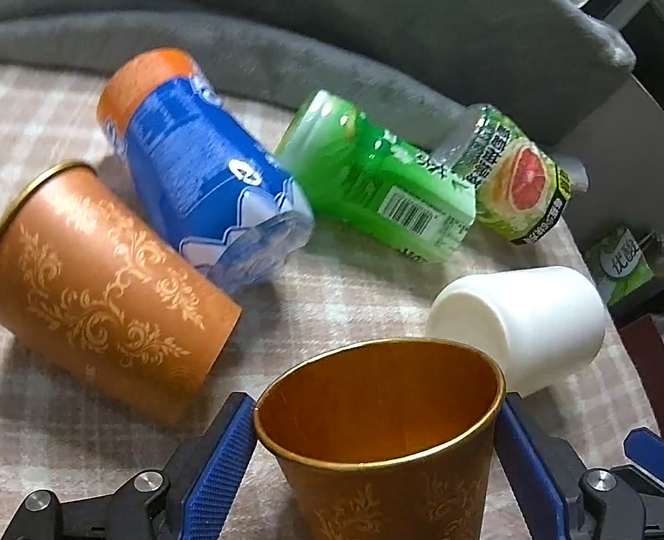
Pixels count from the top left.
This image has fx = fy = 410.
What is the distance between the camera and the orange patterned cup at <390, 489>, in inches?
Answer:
3.2 inches
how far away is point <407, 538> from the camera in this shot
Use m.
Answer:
0.088 meters
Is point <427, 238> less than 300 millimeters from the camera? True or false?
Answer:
true
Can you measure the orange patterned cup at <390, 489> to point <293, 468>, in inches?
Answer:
1.0 inches
